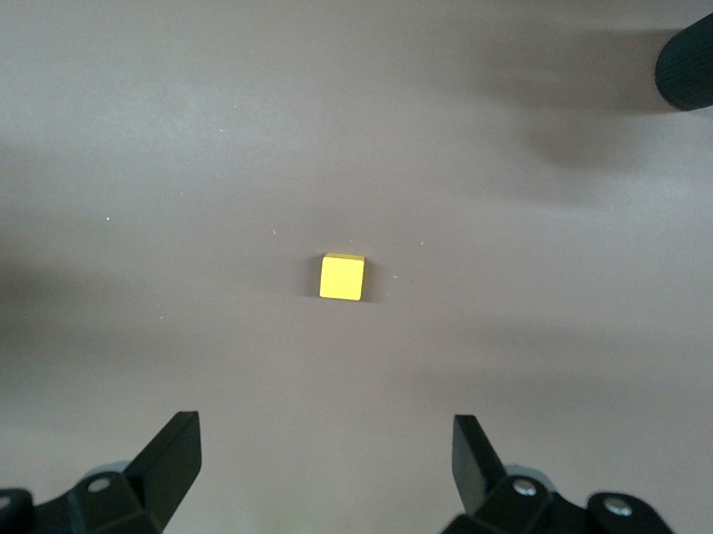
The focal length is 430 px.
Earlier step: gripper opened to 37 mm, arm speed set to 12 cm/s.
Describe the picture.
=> A small yellow cube sits on a plain grey surface, with two black gripper fingers at the bottom and a dark, ridged rounded object at the top right.
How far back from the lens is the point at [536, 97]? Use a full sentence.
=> From where the picture was taken, the point at [536, 97] is about 527 millimetres away.
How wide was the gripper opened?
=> The gripper was opened to 37 mm.
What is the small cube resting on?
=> The small cube is resting on a plain grey surface.
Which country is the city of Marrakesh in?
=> Morocco
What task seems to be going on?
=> The gripper seems to be getting ready to pick up a small cube.
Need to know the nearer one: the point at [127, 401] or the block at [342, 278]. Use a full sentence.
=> The nearer to the camera, of the point at [127, 401] and the block at [342, 278], is the block at [342, 278].
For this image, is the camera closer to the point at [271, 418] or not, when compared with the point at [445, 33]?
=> no
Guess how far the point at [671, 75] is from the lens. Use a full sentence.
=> The camera sees the point at [671, 75] at a depth of 483 millimetres.
